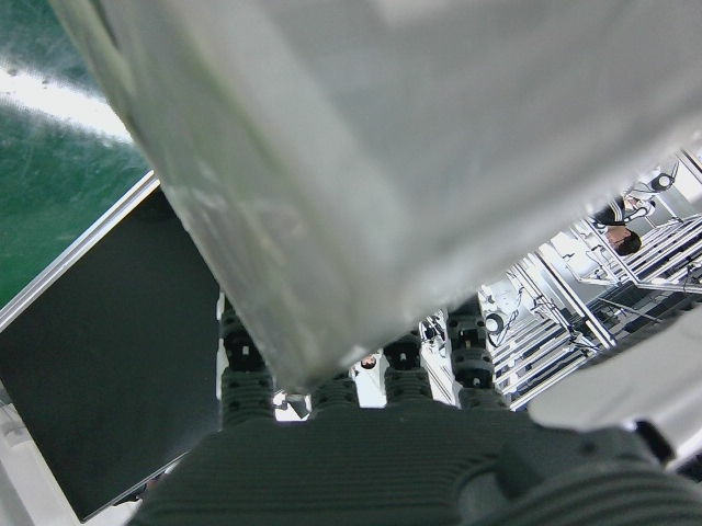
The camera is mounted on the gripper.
Which is more close to camera, pixel (x=442, y=498) or pixel (x=213, y=215)? Use a full sentence.
Answer:
The nearer to the camera, of pixel (x=442, y=498) and pixel (x=213, y=215), is pixel (x=442, y=498).
Checking: how far is pixel (x=170, y=90) from my camera right now? Use a full sentence.
Answer:
The camera is separated from pixel (x=170, y=90) by 11.5 cm.
From the camera, how far is the box at (x=385, y=166)? Use a full sentence.
Answer:
The z-distance from the camera to the box at (x=385, y=166) is 10.8 cm.
how far pixel (x=213, y=215) from the box at (x=385, y=166)
Use a full sentence.
Answer:
Measured point to point, pixel (x=213, y=215) and the box at (x=385, y=166) are 4.2 cm apart.
